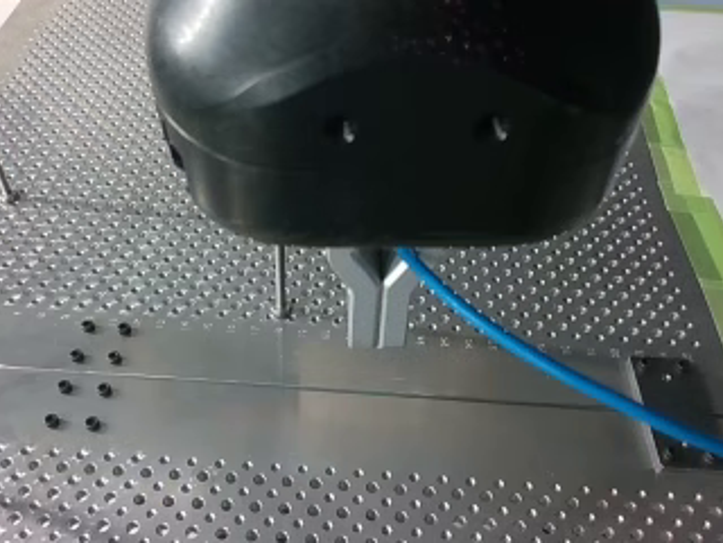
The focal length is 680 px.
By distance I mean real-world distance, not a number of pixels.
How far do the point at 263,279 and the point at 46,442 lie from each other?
0.222 m

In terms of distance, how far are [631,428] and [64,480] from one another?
1.376 ft

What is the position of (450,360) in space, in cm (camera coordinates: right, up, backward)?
(7.3, -7.3, -56.6)

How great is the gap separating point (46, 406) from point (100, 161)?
30.0 centimetres

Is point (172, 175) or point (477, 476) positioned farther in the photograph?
point (172, 175)

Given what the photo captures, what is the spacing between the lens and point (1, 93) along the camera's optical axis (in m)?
0.785

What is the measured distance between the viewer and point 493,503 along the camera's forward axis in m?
0.481

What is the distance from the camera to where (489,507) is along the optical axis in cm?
47.9

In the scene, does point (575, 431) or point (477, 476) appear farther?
point (575, 431)

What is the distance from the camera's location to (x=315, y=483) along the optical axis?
48.7cm

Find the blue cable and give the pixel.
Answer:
(570, 383)

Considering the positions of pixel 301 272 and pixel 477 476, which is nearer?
pixel 477 476

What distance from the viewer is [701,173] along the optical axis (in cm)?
76.8

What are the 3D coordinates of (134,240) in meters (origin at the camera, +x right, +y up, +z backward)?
(-0.213, 0.029, -0.635)

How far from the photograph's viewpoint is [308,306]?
1.960ft

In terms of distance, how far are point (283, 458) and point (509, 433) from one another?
6.74 inches

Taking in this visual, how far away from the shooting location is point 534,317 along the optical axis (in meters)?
0.604

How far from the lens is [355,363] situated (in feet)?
1.831
